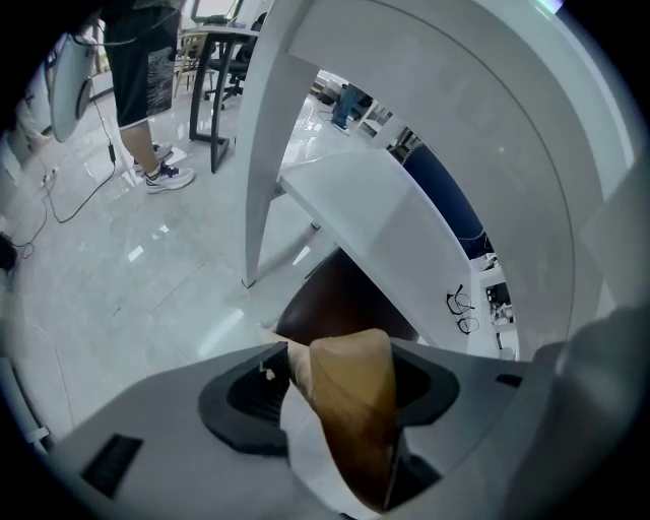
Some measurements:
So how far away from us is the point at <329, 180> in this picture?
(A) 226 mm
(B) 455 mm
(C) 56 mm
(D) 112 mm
(A) 226 mm
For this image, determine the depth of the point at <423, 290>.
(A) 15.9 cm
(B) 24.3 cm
(B) 24.3 cm
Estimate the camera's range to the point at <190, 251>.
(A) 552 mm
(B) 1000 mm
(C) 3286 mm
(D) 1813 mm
(A) 552 mm
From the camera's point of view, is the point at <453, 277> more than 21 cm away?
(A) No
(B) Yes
(B) Yes
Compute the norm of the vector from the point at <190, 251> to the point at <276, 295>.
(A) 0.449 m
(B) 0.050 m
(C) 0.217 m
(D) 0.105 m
(A) 0.449 m
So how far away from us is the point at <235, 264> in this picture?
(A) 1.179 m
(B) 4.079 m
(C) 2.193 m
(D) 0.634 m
(D) 0.634 m
